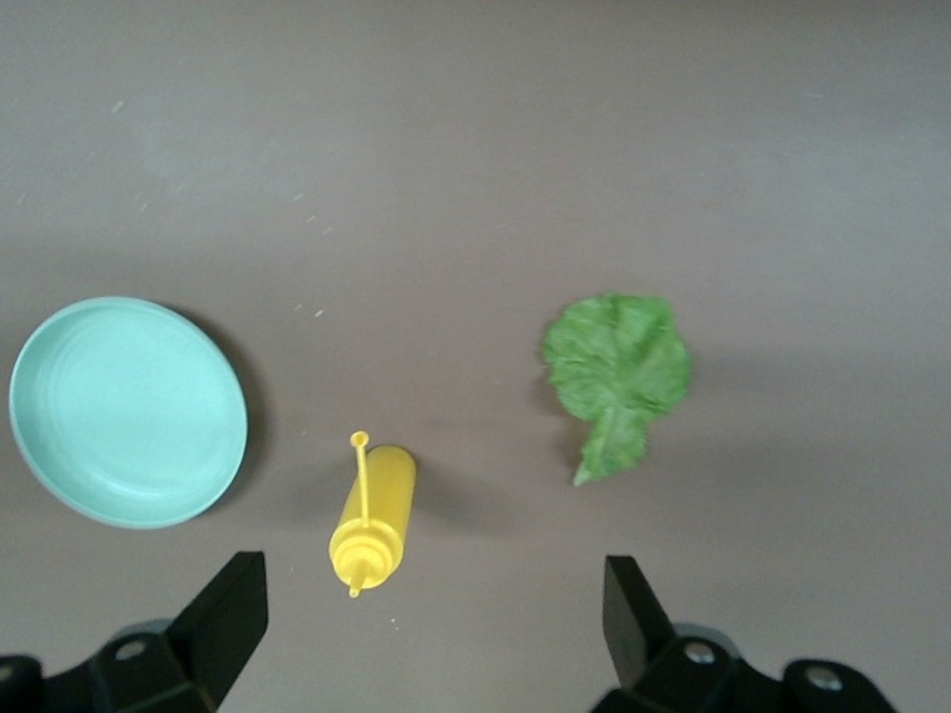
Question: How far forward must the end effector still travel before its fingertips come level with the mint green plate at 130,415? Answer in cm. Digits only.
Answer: 33.6

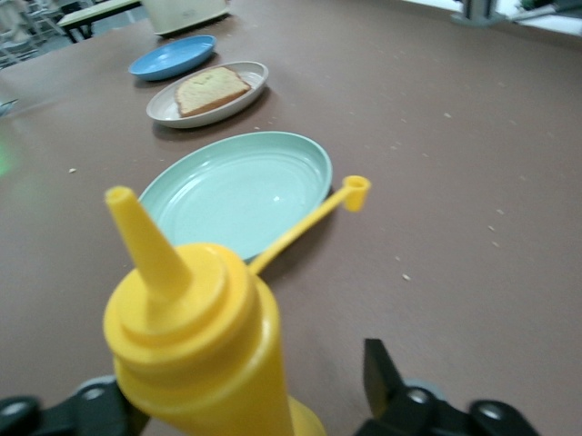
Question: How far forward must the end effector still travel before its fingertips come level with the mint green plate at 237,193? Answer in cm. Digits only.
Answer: 20.8

